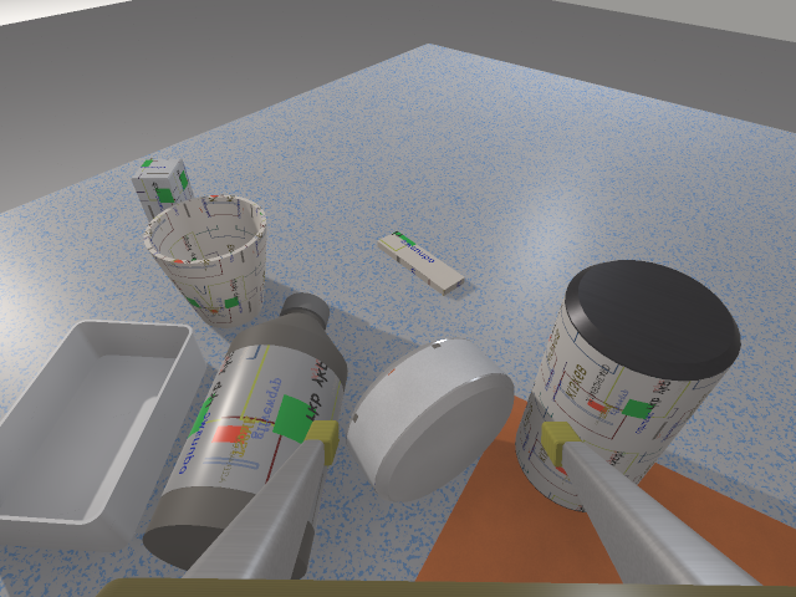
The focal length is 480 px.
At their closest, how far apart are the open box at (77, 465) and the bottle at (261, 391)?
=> 0.027 meters.
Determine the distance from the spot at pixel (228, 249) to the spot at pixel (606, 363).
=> 0.279 meters.
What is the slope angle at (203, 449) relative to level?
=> 24°.
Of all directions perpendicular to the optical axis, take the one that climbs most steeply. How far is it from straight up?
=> 44°.
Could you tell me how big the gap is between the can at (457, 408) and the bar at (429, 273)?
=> 0.105 meters.
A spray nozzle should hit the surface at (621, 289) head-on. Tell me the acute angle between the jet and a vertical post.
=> 0°.
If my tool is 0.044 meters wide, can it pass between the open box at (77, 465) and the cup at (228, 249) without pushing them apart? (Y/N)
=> N.
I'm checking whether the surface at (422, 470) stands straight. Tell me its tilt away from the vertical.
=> 0°.
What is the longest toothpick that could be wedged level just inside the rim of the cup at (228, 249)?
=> 0.070 meters.
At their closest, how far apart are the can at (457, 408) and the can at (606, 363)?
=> 0.008 meters.
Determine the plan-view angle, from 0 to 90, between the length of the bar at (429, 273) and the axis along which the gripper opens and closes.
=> 48°.
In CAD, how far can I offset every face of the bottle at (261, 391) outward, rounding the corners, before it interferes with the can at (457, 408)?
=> 0.009 meters.
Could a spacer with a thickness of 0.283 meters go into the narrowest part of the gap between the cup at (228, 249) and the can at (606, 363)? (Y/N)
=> N.
